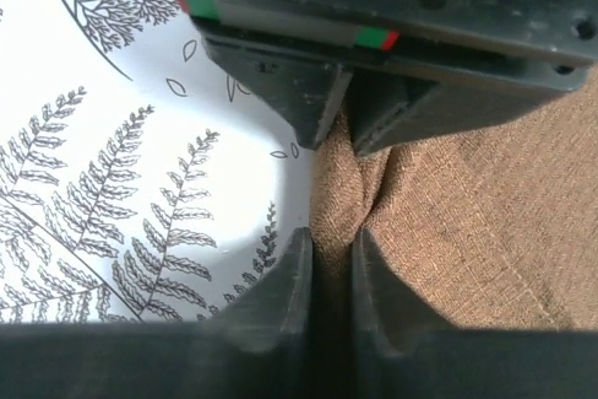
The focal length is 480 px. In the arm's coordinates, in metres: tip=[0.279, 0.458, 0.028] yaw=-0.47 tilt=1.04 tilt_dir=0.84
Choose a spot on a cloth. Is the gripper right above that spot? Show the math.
Cloth: pixel (579, 215)
Going straight down, the gripper lands at: (323, 240)
Offset right in the image ≈ 0.117 m
Offset up in the image ≈ 0.010 m
Image right, in the arm's axes = (cos(yaw), sin(yaw)) = (cos(-0.47), sin(-0.47)) = (0.892, -0.453)
Image up, in the arm's axes = (-sin(yaw), cos(yaw)) = (0.453, 0.892)
Move = offset right × image right + offset up × image up = 0.117 × (0.892, -0.453) + 0.010 × (0.453, 0.892) = (0.109, -0.044) m
Goal = tip + move = (0.279, 0.458) + (0.109, -0.044) = (0.388, 0.414) m
Length of the move = √(0.109² + (-0.044)²) = 0.118 m
Lined up (within 0.02 m)? 0.118 ≥ 0.02, so no
